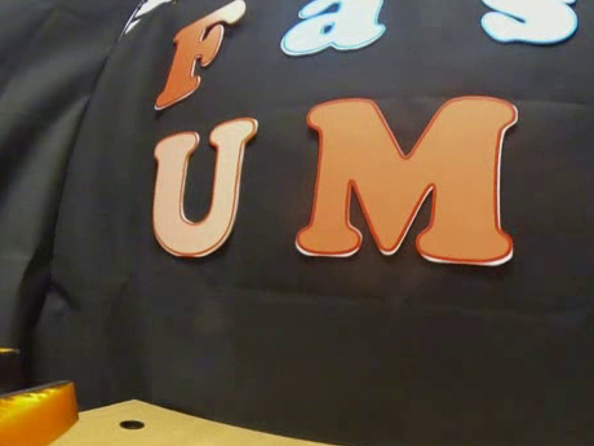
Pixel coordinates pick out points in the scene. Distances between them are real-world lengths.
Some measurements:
Based on this photo, what's the distance between point [252, 367] and point [510, 294]? Tell me briefly. -> Best guess: 19.4 in.
What's the range from the camera to point [226, 87]? Tell me briefly. -> 34.8 in or so.
depth from camera for point [280, 100]
Tell me briefly. -> It's about 31.3 in away.
